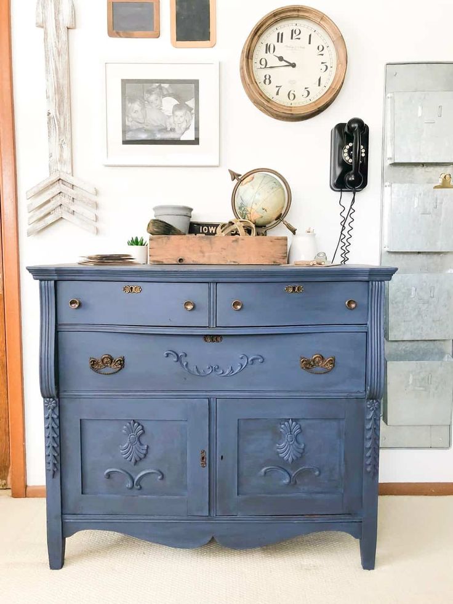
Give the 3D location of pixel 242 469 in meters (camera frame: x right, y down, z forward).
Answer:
(0.06, 0.62, 1.57)

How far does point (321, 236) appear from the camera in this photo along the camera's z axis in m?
2.07

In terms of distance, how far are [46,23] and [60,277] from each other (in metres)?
1.26

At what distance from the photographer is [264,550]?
68.6 inches

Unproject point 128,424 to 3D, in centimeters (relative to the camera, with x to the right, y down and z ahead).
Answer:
(-36, 45, 156)

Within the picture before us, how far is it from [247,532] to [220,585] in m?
0.21

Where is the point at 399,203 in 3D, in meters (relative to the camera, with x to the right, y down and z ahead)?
(0.82, -0.47, 2.02)

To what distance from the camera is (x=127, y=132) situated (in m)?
1.99

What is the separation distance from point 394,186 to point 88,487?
1.84m

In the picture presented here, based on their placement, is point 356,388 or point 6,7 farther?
point 6,7

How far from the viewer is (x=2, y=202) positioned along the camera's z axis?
6.66 ft

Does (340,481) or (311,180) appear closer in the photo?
(340,481)

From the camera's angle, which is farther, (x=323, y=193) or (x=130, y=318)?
(x=323, y=193)

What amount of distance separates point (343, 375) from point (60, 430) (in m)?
1.05

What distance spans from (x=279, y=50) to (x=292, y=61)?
8cm

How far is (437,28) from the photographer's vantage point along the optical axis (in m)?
1.97

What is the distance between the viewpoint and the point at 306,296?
1512 millimetres

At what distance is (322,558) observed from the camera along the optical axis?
5.59ft

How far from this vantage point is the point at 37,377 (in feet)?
6.96

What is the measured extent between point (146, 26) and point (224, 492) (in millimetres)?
2027

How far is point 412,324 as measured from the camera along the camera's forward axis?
2076 mm
